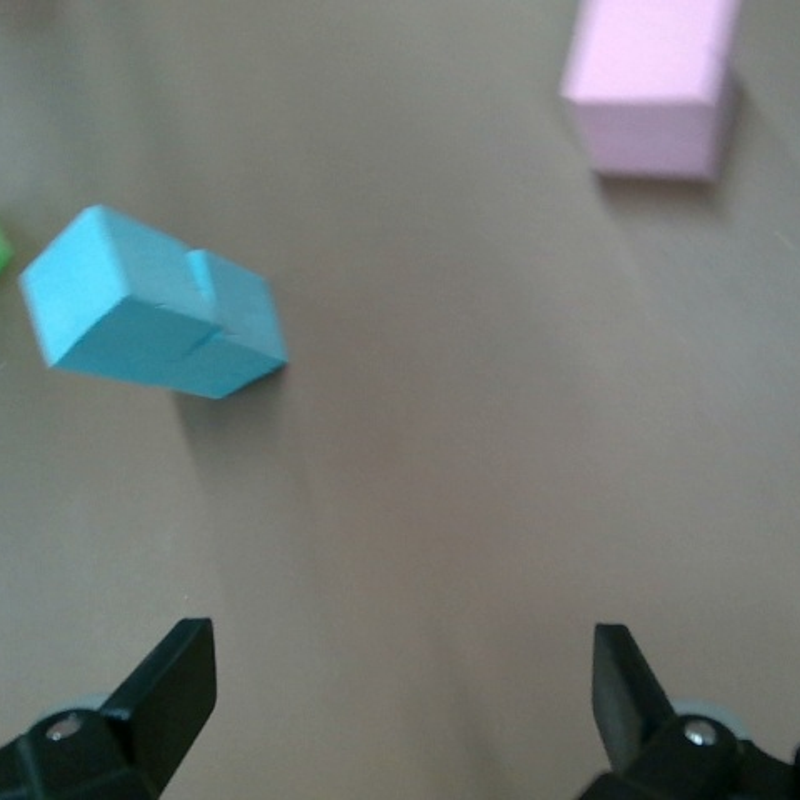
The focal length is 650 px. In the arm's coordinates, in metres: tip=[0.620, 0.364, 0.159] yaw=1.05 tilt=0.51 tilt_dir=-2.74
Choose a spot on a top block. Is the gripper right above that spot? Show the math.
Top block: pixel (645, 79)
Going straight down, the gripper lands at: (566, 579)
Offset right in the picture ≈ 0.060 m
Offset up in the picture ≈ 0.212 m
Picture right, in the arm's axes = (cos(yaw), sin(yaw)) = (cos(1.05), sin(1.05)) = (0.498, 0.867)
Picture up, in the arm's axes = (-sin(yaw), cos(yaw)) = (-0.867, 0.498)
Move = offset right × picture right + offset up × picture up = 0.060 × (0.498, 0.867) + 0.212 × (-0.867, 0.498) = (-0.154, 0.158) m
New position = tip + move = (0.620, 0.364) + (-0.154, 0.158) = (0.466, 0.522) m
Distance to move = √((-0.154)² + 0.158²) = 0.221 m
Lined up (within 0.02 m)? 0.221 ≥ 0.02, so no
